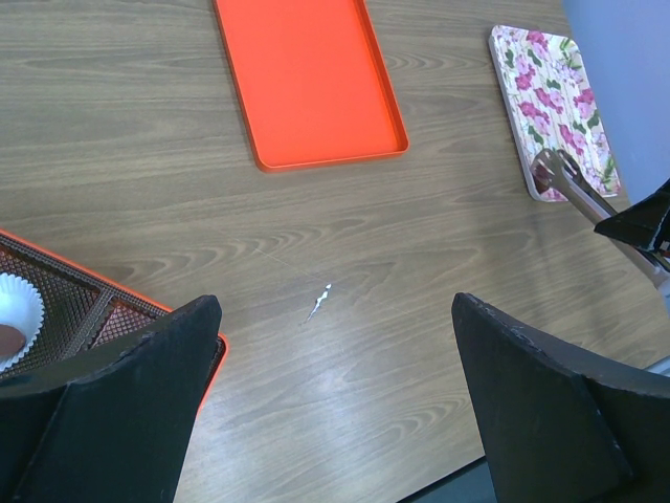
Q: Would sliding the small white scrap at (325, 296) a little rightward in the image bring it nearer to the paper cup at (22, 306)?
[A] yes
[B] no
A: B
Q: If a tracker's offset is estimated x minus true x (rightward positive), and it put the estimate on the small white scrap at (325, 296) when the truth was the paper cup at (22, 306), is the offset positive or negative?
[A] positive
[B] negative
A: A
